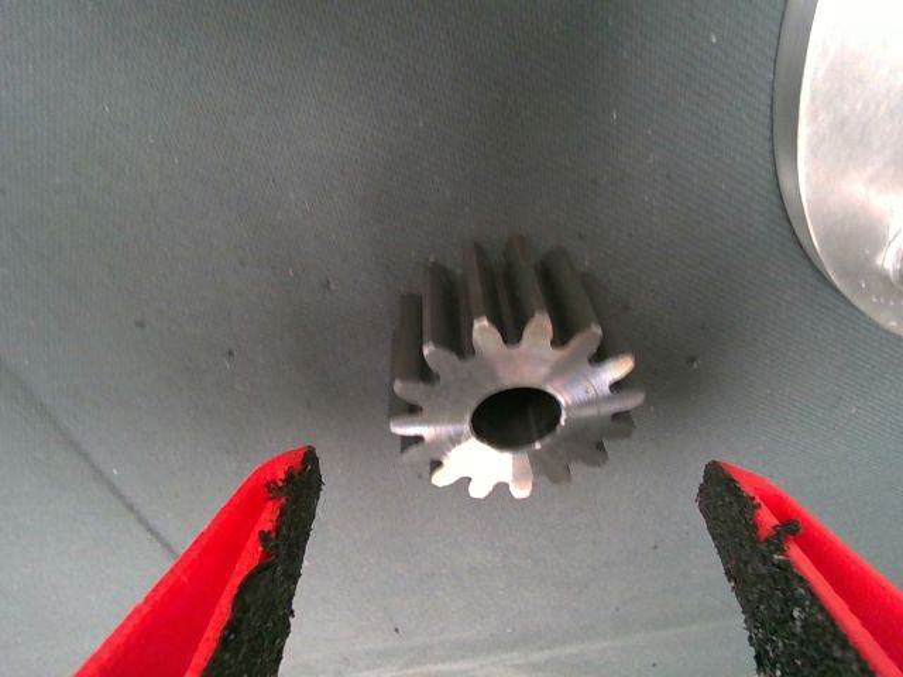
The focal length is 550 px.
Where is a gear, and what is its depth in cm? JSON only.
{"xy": [511, 380], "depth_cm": 8.4}
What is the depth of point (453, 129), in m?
0.085
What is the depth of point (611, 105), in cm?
8.4
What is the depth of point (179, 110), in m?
0.080
